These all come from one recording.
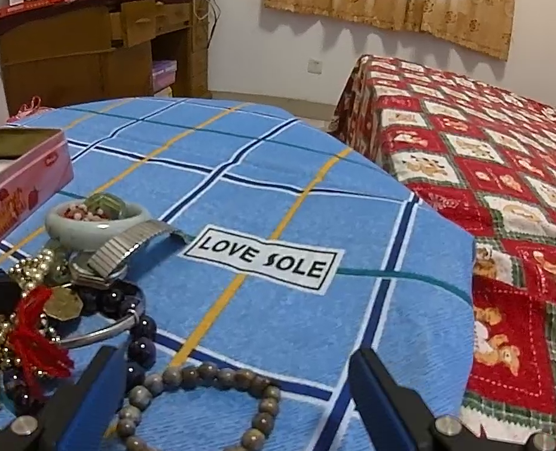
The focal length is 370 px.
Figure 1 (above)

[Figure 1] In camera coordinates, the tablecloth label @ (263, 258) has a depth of 22 centimetres.
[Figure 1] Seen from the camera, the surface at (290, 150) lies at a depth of 34 centimetres.
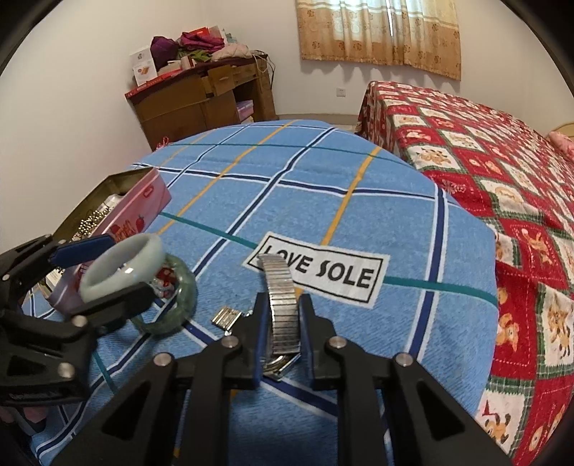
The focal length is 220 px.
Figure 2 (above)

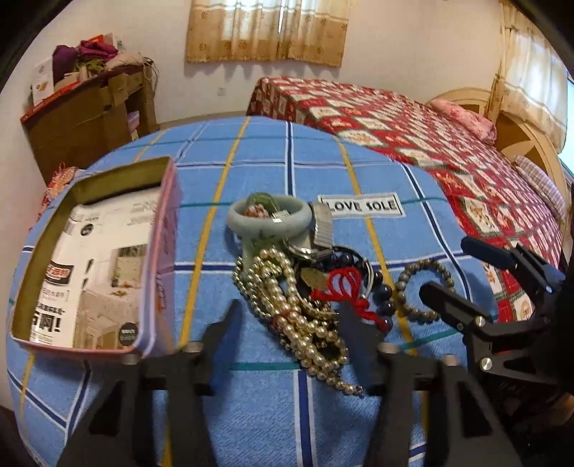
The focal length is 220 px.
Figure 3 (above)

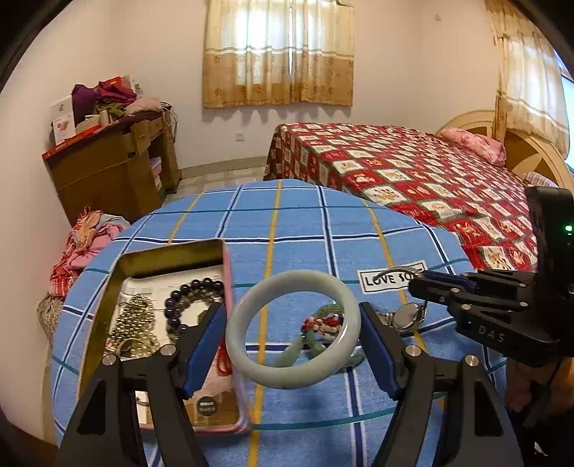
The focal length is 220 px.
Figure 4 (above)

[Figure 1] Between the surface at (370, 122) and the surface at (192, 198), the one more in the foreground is the surface at (192, 198).
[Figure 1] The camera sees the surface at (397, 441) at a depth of 7 centimetres.
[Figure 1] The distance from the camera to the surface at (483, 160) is 43 centimetres.
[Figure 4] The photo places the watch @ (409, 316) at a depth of 17 centimetres.
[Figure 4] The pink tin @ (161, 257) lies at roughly 24 centimetres from the camera.
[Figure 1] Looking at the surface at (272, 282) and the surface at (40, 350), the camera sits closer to the surface at (40, 350).
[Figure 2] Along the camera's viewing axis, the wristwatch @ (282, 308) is 11 centimetres out.
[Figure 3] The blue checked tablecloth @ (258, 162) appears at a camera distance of 27 centimetres.
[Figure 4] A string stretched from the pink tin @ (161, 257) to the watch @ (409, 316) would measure 28 centimetres.
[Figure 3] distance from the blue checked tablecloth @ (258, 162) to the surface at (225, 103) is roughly 207 centimetres
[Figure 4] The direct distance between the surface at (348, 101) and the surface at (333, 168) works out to 187 centimetres.
